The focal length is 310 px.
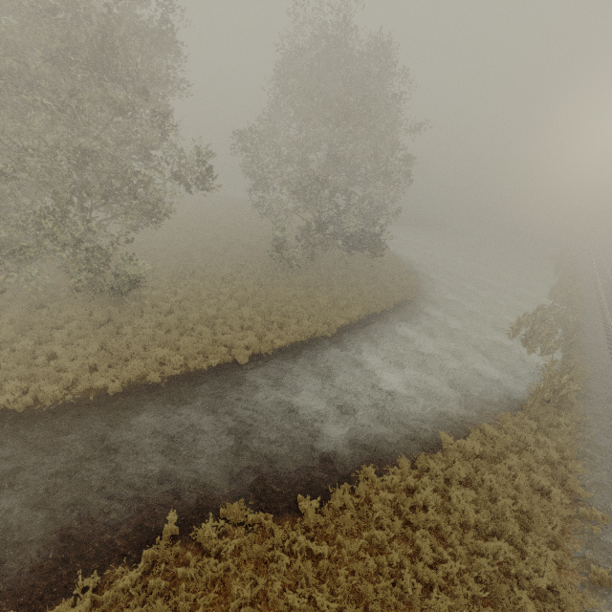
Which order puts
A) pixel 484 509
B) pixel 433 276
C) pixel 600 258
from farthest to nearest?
pixel 600 258, pixel 433 276, pixel 484 509

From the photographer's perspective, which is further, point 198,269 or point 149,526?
point 198,269

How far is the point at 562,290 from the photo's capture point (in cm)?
3078

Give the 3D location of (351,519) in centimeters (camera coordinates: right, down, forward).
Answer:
(128, 604, 865)

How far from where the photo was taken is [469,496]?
390 inches

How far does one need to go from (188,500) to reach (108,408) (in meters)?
4.90

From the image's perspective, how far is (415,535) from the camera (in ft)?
28.5

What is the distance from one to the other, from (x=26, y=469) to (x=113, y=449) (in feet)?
7.14

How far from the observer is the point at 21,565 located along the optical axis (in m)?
7.05

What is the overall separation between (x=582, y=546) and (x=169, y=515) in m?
11.9

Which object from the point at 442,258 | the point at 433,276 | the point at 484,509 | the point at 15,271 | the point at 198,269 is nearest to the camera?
the point at 484,509

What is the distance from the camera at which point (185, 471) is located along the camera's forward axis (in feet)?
31.5

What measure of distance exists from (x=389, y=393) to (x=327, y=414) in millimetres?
3614

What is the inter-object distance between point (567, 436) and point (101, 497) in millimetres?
17299

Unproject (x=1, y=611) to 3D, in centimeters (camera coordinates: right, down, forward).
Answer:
(-632, 634, 635)

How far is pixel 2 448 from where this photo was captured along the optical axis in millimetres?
9375

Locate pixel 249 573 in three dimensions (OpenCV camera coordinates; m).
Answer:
(-1.37, 6.43, 7.37)

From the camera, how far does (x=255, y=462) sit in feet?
33.7

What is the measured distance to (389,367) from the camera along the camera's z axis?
1645 cm

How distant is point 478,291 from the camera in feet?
101

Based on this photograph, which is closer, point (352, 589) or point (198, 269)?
point (352, 589)

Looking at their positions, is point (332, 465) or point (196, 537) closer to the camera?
point (196, 537)

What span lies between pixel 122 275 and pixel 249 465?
1162 centimetres
